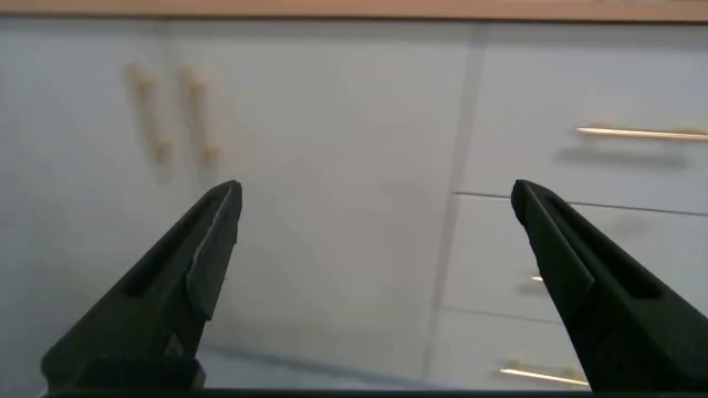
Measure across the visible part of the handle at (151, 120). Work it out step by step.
Actual size ≈ 14.8 cm
Edges: (136, 63), (163, 160)
Size in pixels = √((163 - 136)² + (160 - 63)²) = 101 px
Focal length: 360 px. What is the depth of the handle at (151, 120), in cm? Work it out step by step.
Depth = focal length · actual size / size in pixels = 360 · 14.8 / 101 = 52.8 cm
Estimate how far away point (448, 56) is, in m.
0.421
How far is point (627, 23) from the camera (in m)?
0.375
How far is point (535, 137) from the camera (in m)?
0.449
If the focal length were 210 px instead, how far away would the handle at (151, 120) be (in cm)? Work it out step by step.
Depth = focal length · actual size / size in pixels = 210 · 14.8 / 101 = 30.8 cm
